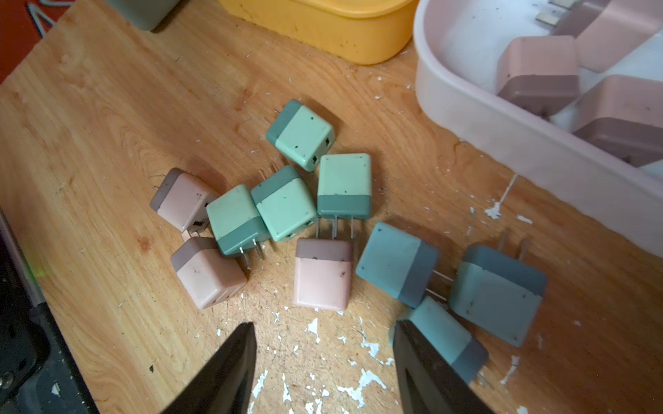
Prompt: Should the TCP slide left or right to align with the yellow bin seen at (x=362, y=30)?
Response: Right

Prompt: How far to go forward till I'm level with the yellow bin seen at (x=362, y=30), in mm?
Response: 144 mm

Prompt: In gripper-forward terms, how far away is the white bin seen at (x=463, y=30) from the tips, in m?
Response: 0.182 m

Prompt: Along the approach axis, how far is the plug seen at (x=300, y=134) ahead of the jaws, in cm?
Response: 13.1 cm

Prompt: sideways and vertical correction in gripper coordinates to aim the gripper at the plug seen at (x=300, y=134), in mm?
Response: 21 mm to the left, 49 mm up

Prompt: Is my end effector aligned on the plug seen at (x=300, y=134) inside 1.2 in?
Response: No

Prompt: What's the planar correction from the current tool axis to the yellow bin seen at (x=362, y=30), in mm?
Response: 27 mm to the right, 117 mm up

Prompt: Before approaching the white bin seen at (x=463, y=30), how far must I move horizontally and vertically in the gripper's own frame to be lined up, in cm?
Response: 12.0 cm to the right, 12.2 cm up

